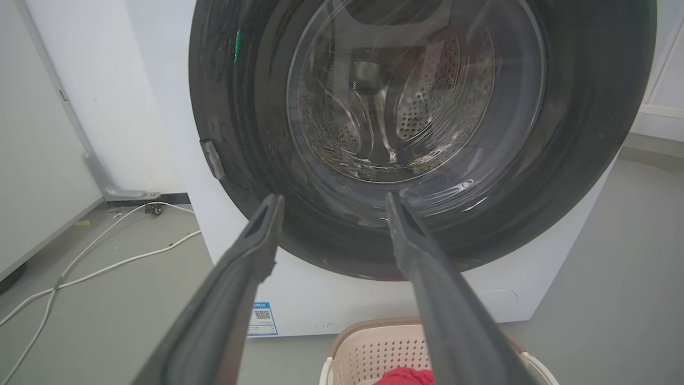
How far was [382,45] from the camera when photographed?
0.320 meters

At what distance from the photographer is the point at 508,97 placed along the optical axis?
1.118 ft

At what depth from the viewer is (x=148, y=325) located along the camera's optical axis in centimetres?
61.3

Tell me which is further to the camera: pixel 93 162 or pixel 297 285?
pixel 93 162

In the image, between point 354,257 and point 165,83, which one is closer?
point 165,83

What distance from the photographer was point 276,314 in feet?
1.636

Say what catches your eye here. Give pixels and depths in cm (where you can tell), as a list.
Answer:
- washing machine door (416,134): 40.2 cm
- white wall panel (37,160)

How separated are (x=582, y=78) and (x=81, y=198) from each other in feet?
4.487

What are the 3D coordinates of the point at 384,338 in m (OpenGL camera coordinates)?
(0.079, -0.263, -0.446)

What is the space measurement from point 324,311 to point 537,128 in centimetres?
45.2

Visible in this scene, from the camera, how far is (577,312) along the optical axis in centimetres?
58.2

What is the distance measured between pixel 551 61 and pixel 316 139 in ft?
0.954

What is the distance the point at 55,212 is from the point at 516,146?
127.0 cm

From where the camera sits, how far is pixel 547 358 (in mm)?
503

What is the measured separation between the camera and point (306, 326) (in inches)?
20.54

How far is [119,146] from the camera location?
0.934 meters

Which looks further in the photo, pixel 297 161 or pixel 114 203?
pixel 114 203

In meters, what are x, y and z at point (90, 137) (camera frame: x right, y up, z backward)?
(-0.896, 0.173, -0.914)
